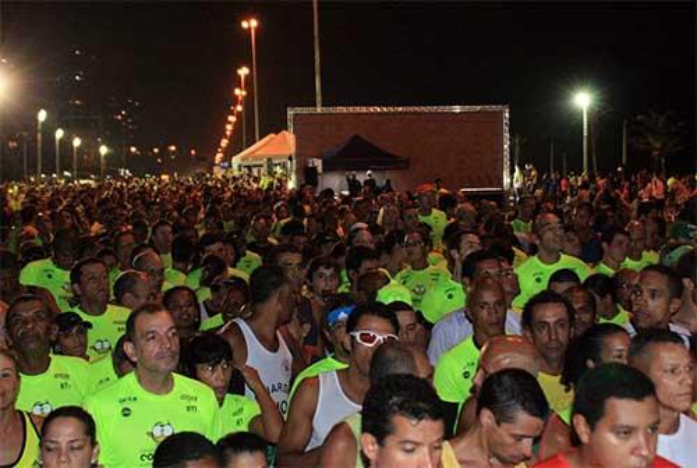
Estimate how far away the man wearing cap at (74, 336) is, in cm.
805.5
